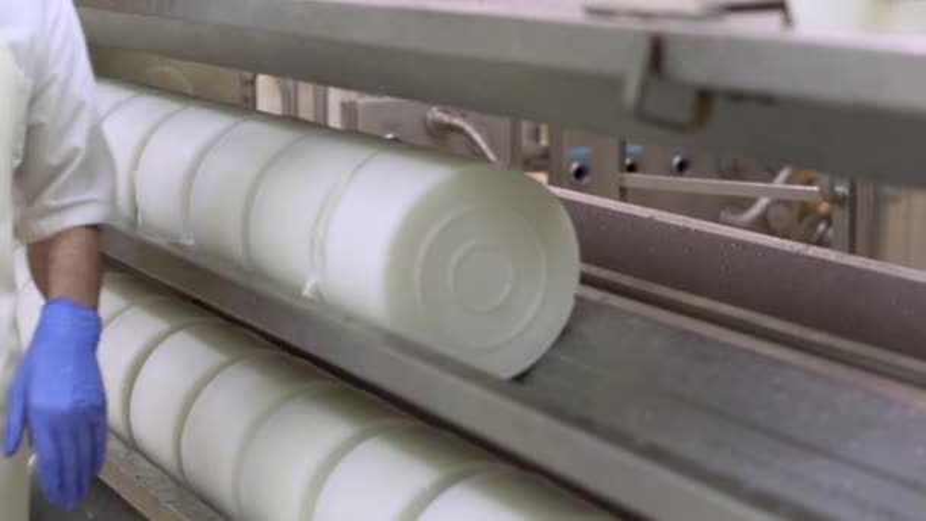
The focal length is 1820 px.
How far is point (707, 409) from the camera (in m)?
3.662
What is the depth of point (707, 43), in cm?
275.2
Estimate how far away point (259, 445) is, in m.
4.281
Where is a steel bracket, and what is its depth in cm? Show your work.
Position in the image: (663, 93)
Edge pixels: (634, 64), (696, 128)
Size in pixels = √((696 − 634)² + (128 − 64)²) = 89 px
Physical size ≈ 14.0 cm
Depth = focal length × physical size / size in pixels = 1820 × 14.0 / 89 = 286.3 cm
